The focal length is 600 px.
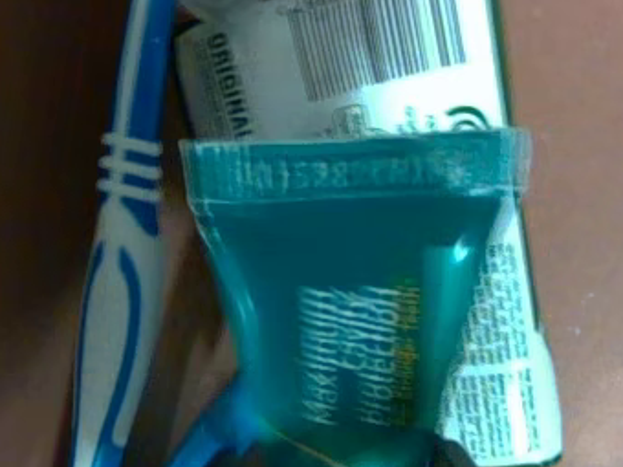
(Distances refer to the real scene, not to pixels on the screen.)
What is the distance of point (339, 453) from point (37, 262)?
0.059 m

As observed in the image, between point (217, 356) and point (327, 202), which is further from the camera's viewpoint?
point (217, 356)

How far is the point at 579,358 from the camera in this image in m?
0.123

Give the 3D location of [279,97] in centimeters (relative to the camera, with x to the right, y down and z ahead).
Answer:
(-0.5, -2.2, 9.8)

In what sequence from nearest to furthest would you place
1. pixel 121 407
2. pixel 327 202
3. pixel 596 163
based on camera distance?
pixel 327 202 < pixel 121 407 < pixel 596 163

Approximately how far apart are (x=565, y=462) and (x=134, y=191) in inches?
4.19

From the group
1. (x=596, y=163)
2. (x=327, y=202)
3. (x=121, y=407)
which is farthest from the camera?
(x=596, y=163)

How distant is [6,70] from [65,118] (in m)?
0.015

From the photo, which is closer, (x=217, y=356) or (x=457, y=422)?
(x=457, y=422)

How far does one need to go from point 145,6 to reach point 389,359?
5.7 centimetres

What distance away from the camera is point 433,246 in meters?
0.074

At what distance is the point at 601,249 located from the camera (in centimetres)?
11.9

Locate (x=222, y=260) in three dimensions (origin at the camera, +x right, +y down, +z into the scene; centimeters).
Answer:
(-1.2, 0.4, 7.7)

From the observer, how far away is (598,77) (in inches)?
4.48

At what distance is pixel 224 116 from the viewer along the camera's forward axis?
0.100m

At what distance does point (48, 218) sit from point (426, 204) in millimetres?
64

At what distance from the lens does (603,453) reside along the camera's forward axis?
12.5 centimetres

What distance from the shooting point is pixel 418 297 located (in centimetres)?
7.6

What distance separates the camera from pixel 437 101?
92 mm

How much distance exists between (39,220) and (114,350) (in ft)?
0.083

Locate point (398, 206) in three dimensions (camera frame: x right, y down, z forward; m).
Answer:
(0.011, -0.003, 0.073)

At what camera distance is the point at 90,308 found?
9.3 centimetres

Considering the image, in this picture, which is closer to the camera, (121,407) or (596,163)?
(121,407)
